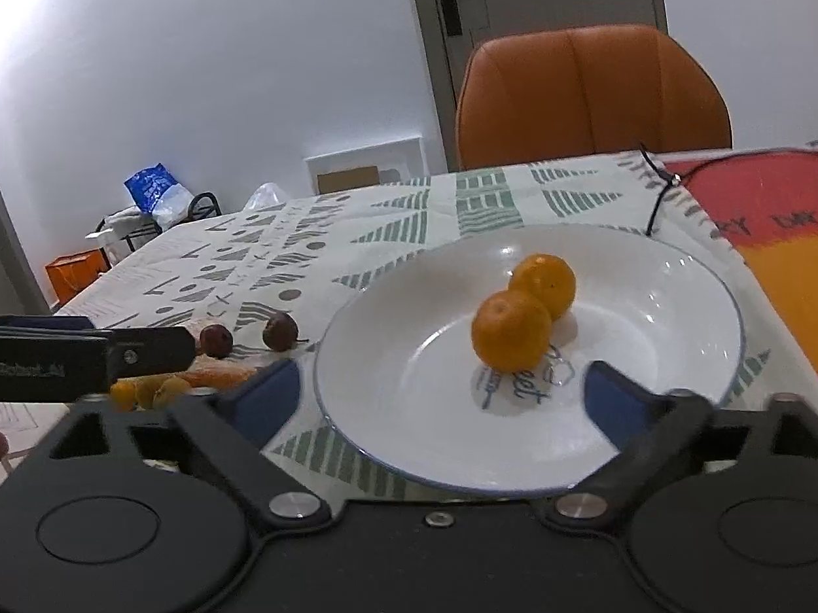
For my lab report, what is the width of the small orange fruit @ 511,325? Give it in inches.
About 1.6 in, judging by the image.
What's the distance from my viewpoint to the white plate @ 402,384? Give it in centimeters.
25.0 cm or so.
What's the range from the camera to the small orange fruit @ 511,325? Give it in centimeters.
23.4 cm or so.
